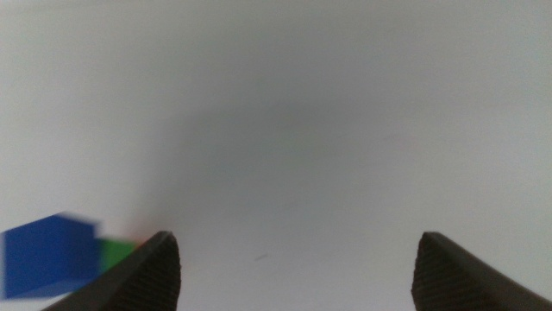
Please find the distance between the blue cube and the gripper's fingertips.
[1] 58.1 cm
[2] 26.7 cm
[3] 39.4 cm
2
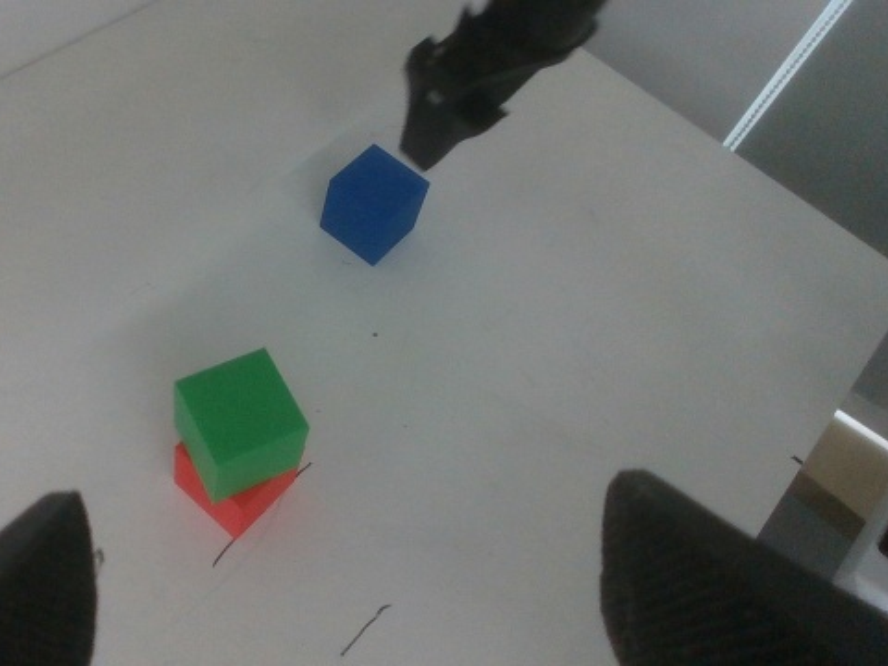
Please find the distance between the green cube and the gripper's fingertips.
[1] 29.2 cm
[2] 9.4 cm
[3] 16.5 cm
1
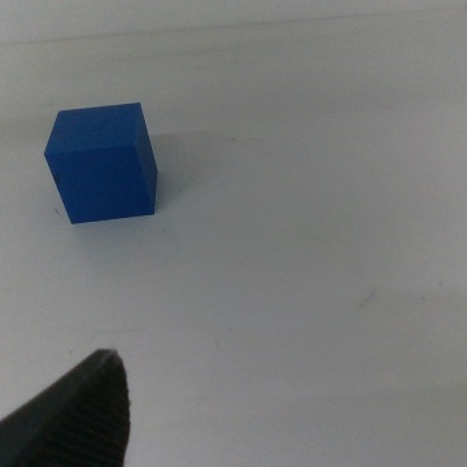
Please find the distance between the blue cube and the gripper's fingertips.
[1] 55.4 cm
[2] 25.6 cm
2
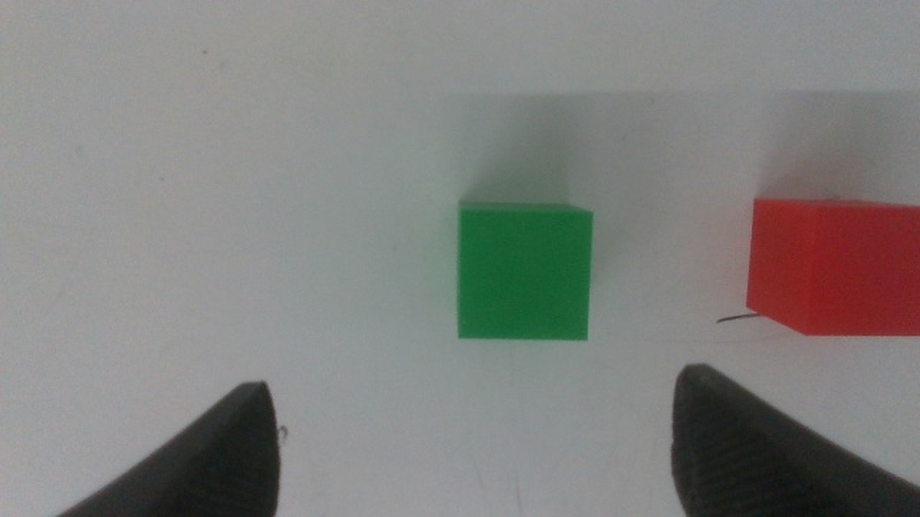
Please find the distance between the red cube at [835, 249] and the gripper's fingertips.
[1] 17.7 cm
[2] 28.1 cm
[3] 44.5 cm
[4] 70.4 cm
1
